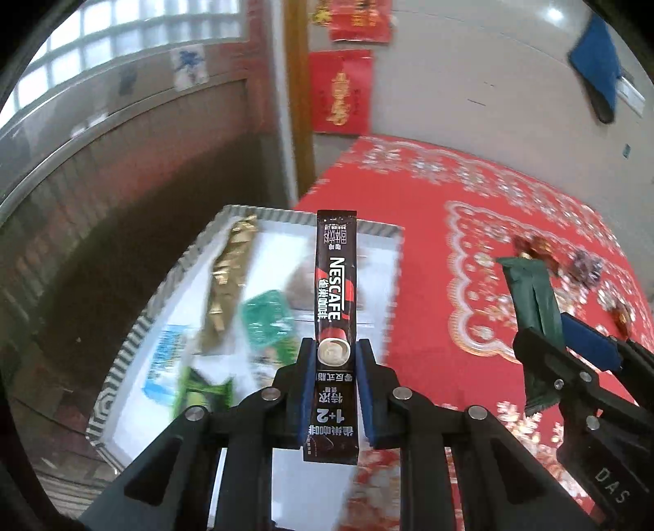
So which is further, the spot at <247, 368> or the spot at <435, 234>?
the spot at <435, 234>
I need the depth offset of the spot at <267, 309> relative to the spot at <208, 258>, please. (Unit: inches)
about -2.5 inches
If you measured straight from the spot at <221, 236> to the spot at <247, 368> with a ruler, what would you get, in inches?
about 7.1 inches
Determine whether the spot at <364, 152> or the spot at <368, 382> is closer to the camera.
the spot at <368, 382>
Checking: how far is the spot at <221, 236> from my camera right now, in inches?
about 11.7 inches
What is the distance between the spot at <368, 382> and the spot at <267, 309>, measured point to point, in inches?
about 5.7 inches
